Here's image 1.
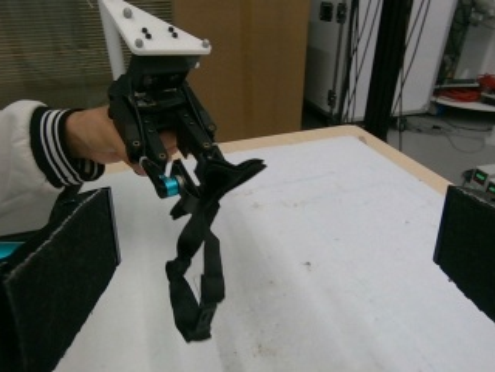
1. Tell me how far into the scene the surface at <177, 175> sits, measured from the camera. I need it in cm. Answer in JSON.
{"answer_cm": 25.4}
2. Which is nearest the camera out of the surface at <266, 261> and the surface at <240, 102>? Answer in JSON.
{"answer": "surface at <266, 261>"}
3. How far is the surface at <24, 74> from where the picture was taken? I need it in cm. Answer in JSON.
{"answer_cm": 224.6}
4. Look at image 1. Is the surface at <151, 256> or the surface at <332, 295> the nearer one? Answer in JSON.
{"answer": "surface at <332, 295>"}
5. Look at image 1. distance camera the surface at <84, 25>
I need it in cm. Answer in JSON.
{"answer_cm": 222.2}
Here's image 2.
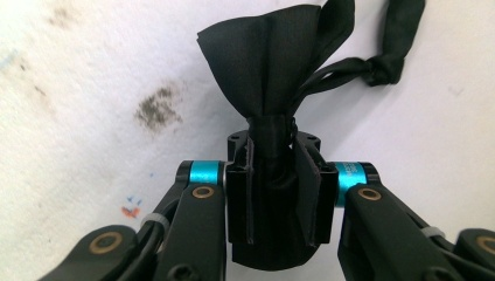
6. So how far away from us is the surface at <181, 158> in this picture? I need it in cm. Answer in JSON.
{"answer_cm": 13.1}
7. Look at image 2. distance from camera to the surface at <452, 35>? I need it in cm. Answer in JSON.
{"answer_cm": 13.2}
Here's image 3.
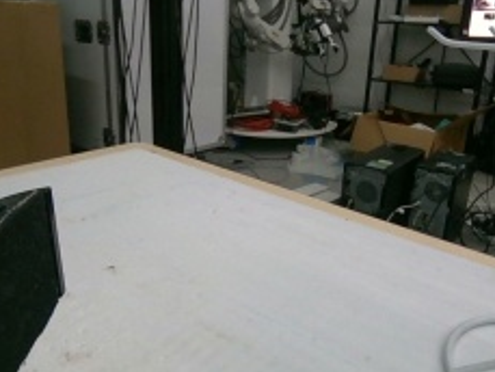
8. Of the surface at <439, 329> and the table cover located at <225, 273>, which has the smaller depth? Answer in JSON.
{"answer": "surface at <439, 329>"}
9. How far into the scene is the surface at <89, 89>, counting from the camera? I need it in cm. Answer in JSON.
{"answer_cm": 234.0}
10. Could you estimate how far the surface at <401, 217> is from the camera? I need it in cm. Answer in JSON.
{"answer_cm": 182.4}
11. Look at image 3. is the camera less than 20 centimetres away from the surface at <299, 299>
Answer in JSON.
{"answer": false}
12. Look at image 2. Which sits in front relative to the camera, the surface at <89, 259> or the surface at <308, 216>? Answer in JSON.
{"answer": "surface at <89, 259>"}
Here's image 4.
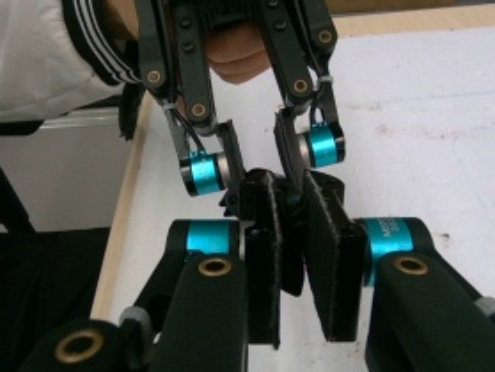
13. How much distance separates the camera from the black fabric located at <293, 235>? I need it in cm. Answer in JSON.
{"answer_cm": 10.8}
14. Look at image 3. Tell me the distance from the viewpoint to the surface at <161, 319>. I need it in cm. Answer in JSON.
{"answer_cm": 34.8}
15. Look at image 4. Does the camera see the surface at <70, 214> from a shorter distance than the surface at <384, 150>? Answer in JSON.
{"answer": false}
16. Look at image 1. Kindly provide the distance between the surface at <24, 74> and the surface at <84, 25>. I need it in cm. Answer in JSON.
{"answer_cm": 53.7}
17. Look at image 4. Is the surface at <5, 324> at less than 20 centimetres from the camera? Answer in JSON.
{"answer": false}
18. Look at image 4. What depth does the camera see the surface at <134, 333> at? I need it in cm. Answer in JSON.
{"answer_cm": 6.1}
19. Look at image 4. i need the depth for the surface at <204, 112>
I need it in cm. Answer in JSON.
{"answer_cm": 14.3}
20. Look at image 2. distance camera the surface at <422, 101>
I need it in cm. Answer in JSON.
{"answer_cm": 13.1}
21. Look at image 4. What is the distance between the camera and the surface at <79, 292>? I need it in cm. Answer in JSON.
{"answer_cm": 42.6}
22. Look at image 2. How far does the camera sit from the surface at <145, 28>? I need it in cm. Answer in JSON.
{"answer_cm": 13.5}
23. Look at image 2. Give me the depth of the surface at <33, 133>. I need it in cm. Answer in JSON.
{"answer_cm": 13.3}
